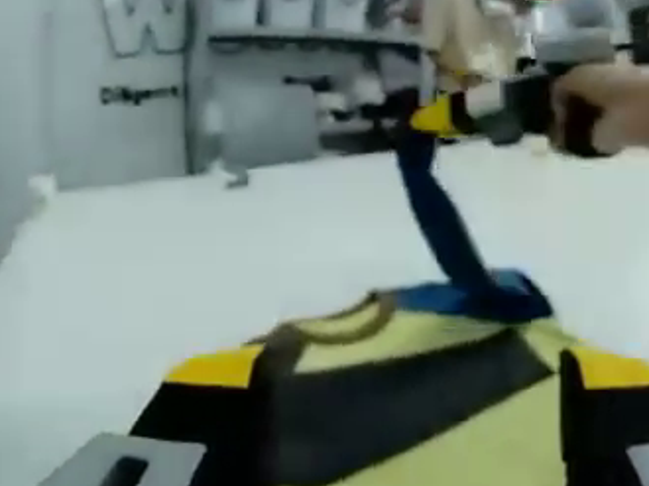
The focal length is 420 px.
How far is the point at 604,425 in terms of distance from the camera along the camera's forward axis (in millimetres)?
63

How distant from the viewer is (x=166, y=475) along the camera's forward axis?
2.57 inches

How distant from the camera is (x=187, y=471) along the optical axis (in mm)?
67

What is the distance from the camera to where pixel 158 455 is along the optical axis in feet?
0.231
